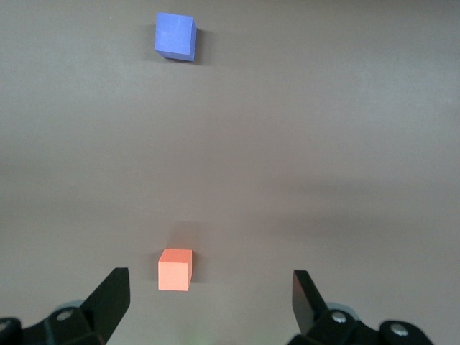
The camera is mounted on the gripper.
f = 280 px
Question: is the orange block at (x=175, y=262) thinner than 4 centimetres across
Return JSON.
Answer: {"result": false}

